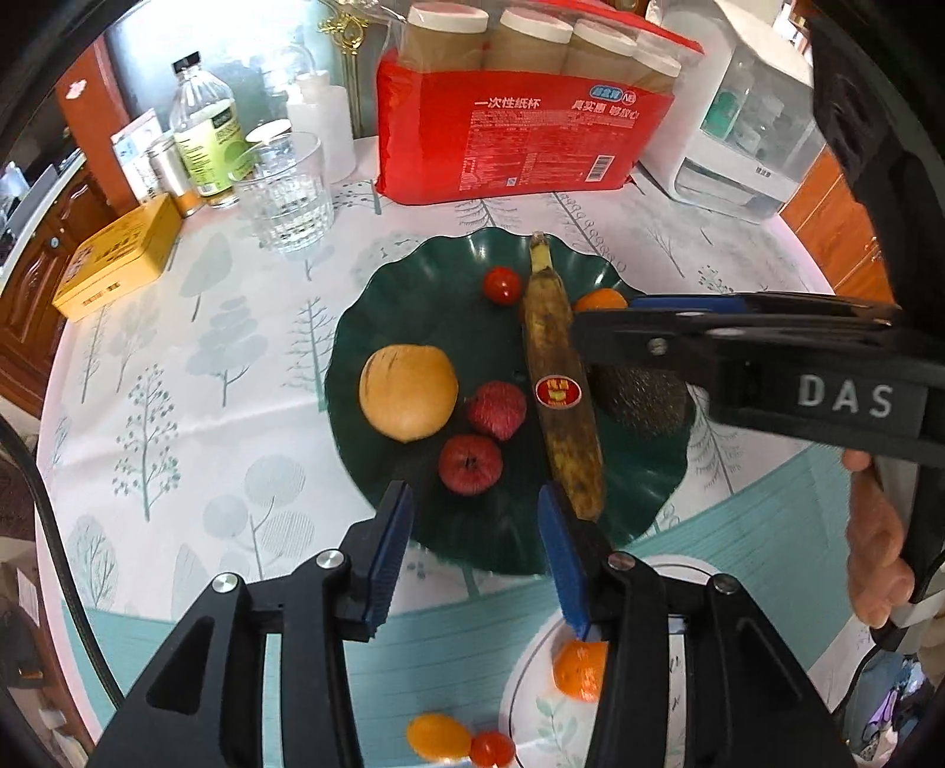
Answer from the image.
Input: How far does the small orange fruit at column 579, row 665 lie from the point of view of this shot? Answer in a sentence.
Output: Judging by eye, the small orange fruit at column 579, row 665 is 15.2 cm from the camera.
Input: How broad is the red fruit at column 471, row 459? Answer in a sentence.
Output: To fit around the red fruit at column 471, row 459, the fingers should spread 3.4 cm.
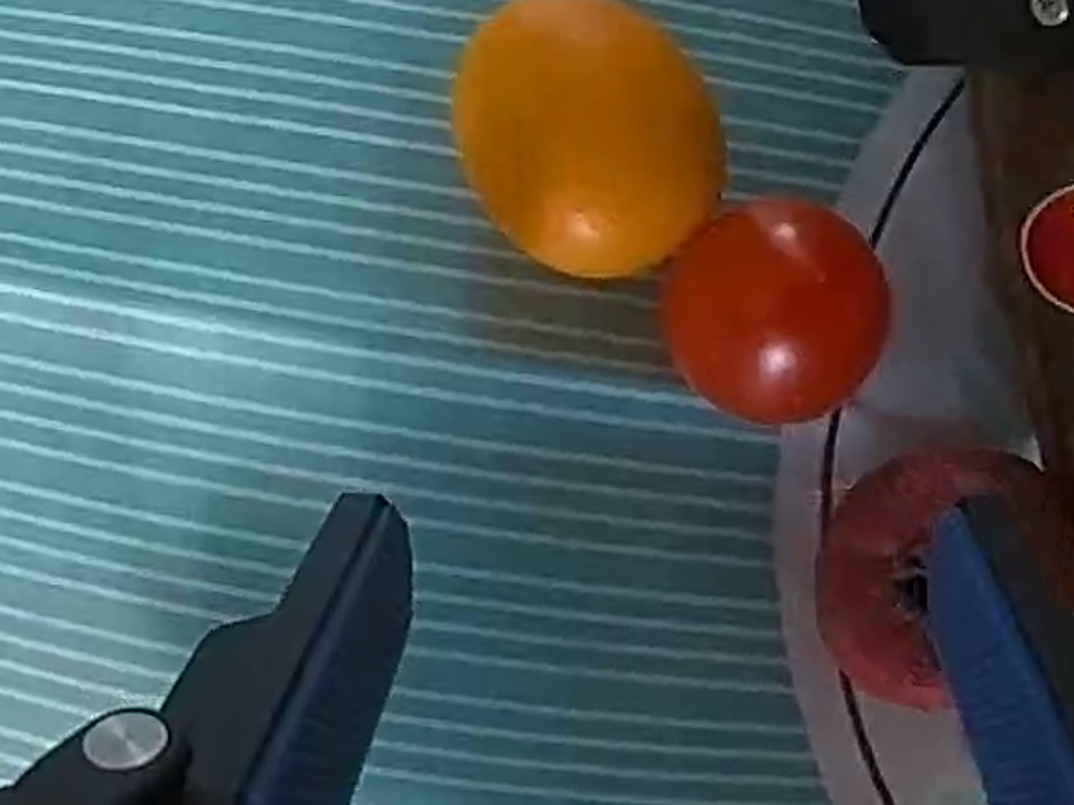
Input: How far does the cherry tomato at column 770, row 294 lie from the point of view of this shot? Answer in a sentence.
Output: Judging by eye, the cherry tomato at column 770, row 294 is 13.3 cm from the camera.
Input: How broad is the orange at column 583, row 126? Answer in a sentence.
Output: To fit around the orange at column 583, row 126, the fingers should spread 3.1 cm.
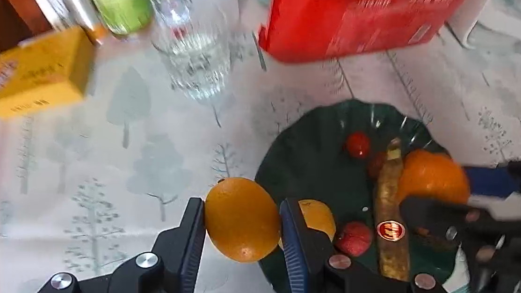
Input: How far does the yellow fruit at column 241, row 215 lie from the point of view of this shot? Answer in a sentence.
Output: Judging by eye, the yellow fruit at column 241, row 215 is 10.8 cm from the camera.
